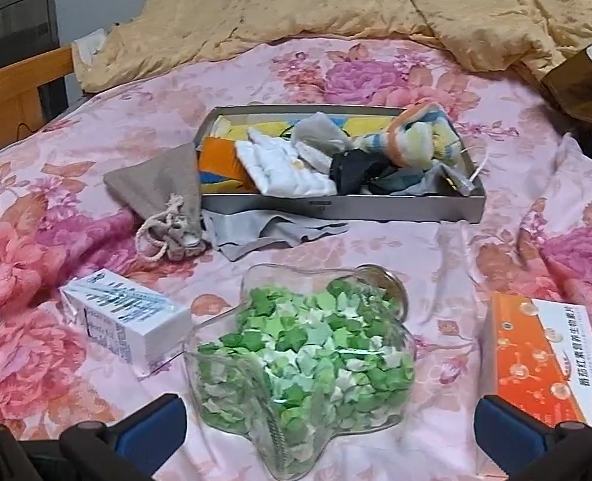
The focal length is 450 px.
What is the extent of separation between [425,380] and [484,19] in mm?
626

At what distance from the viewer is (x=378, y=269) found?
0.335 m

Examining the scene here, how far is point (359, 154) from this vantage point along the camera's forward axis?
0.483 m

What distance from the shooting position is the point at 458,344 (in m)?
0.307

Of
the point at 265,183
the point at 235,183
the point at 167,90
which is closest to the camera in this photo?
the point at 265,183

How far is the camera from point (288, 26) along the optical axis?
77.9 cm

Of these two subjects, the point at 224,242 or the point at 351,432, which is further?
the point at 224,242

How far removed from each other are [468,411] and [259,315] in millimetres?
155

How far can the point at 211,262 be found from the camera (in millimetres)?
427

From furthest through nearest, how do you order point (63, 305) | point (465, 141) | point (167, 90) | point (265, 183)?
point (167, 90) > point (465, 141) > point (265, 183) > point (63, 305)

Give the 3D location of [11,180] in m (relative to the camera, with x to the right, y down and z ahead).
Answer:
(-0.310, -0.073, 0.421)

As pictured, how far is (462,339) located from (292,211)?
234 mm

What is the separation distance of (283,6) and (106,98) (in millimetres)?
387

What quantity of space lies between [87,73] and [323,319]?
0.722m

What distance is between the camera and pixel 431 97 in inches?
26.86

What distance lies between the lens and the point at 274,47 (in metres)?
0.788

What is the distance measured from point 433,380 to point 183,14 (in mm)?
997

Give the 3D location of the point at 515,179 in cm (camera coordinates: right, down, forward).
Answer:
(28.4, -8.5, 54.0)

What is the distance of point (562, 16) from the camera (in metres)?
0.649

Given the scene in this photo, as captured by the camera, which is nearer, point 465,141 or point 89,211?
point 89,211

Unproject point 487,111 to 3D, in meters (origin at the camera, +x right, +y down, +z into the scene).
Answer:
(0.299, -0.213, 0.656)

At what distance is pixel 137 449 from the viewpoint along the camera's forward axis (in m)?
0.098

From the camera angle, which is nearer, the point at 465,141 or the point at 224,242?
the point at 224,242
